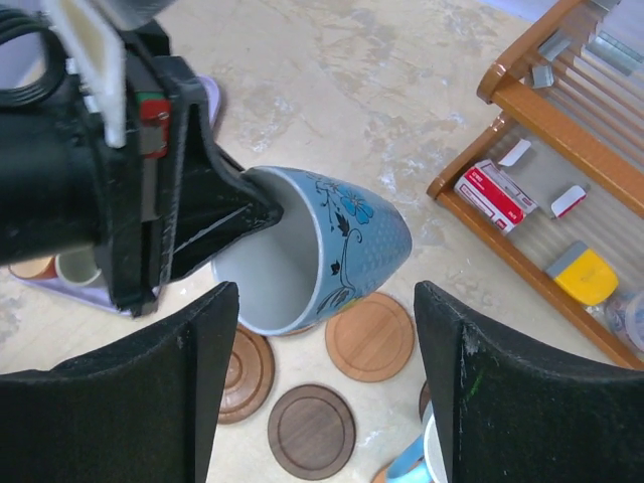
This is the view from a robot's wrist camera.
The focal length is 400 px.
Tell me whether the jaws would still fall short of the light-blue cup at (340, 238) once pushed 10 millimeters along their axis.
yes
what sideways move puts the gripper in line with the light-blue cup at (340, 238) (millimeters)? Answer in a sentence.
The left/right displacement of the light-blue cup at (340, 238) relative to the tool tip is 6 millimeters to the right.
